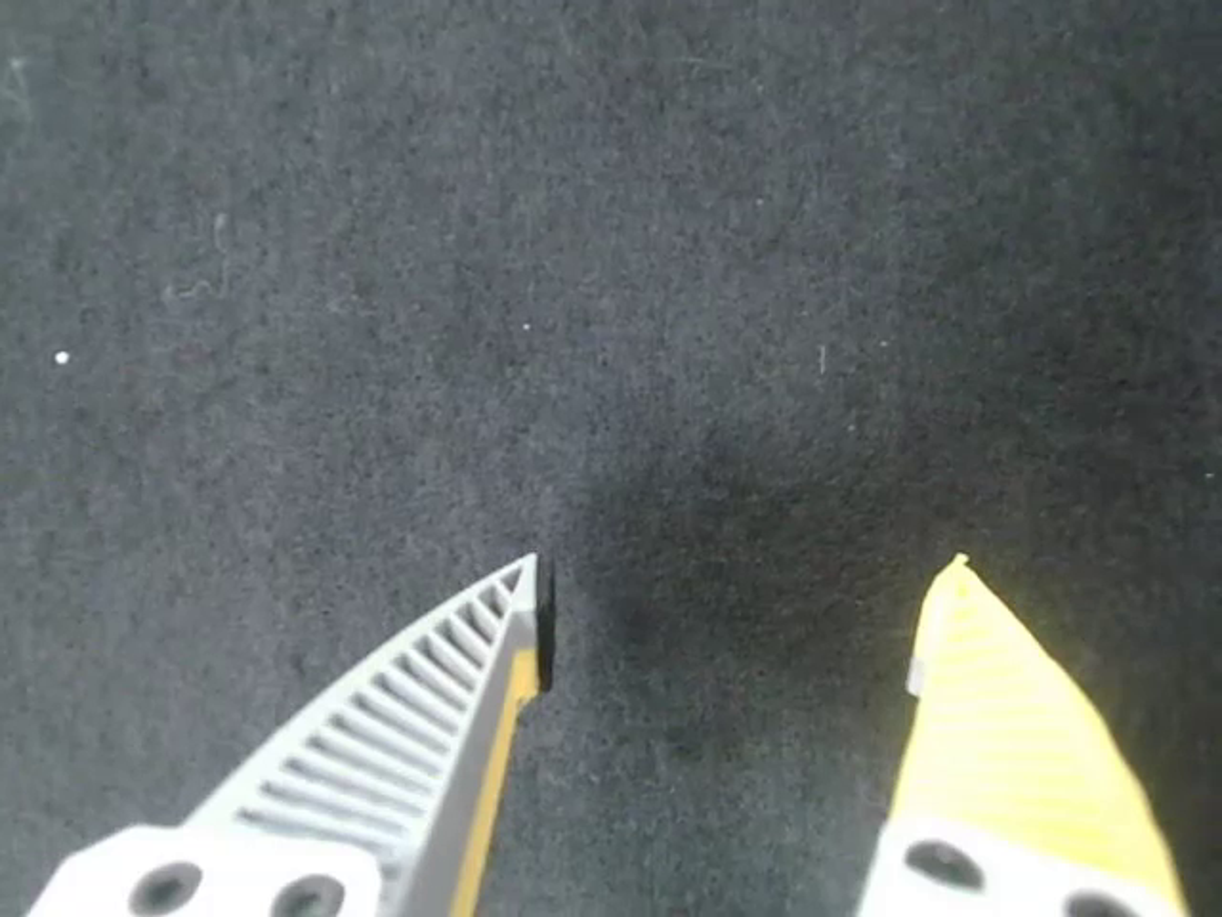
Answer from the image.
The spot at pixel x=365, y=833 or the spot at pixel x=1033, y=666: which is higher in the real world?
spot at pixel x=365, y=833
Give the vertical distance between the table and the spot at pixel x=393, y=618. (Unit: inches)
0.0
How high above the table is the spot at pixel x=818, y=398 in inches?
0.0
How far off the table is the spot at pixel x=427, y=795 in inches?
2.2
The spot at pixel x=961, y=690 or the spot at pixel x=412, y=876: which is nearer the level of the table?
spot at pixel x=961, y=690
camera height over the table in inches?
5.4
